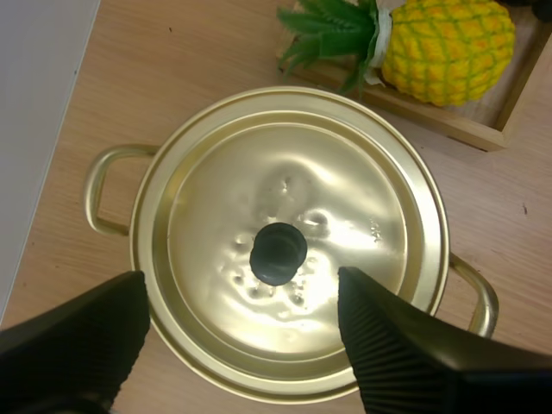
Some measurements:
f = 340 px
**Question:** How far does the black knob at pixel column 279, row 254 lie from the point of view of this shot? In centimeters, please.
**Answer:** 15.4 centimeters.

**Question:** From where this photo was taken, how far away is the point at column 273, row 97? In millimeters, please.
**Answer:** 174 millimeters.

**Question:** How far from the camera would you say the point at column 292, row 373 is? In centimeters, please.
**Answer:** 18.8 centimeters.

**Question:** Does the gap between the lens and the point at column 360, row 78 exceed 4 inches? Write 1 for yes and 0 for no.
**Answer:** 1

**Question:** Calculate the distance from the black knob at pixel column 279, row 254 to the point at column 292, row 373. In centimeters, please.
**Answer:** 8.0 centimeters.

